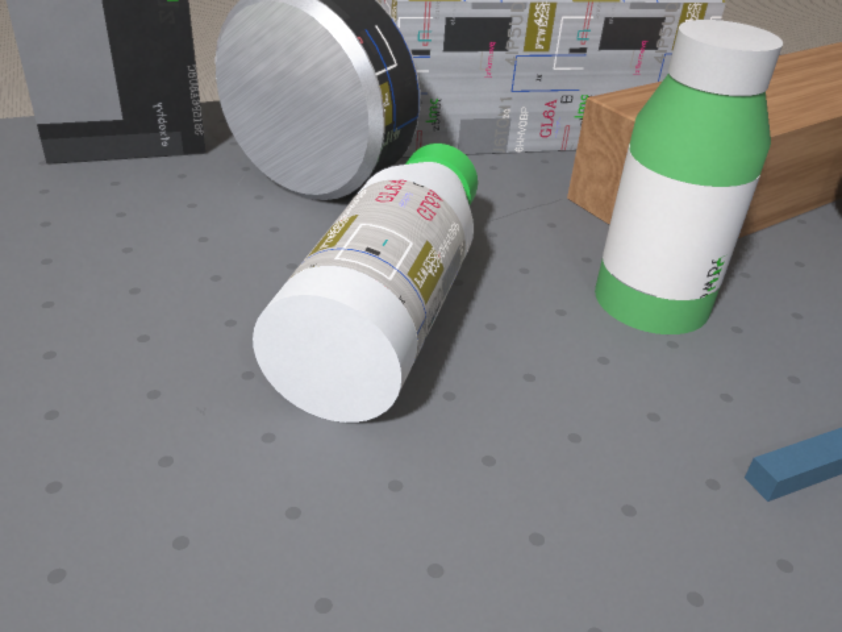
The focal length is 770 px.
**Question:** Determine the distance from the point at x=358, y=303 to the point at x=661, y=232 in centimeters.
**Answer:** 10.8

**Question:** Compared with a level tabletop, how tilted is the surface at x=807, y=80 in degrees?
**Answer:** 0

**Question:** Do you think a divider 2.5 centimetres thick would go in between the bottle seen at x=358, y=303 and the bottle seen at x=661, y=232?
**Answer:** Yes

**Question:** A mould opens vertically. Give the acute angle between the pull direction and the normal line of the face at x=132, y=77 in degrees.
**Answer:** 90

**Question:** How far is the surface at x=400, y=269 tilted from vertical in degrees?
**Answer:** 55

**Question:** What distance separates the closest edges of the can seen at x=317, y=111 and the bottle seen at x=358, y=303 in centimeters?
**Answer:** 0.8

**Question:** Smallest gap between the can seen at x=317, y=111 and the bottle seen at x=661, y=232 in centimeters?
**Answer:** 8.9

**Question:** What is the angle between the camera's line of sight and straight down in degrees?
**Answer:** 53

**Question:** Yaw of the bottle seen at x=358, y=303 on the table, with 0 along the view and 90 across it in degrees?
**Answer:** 14

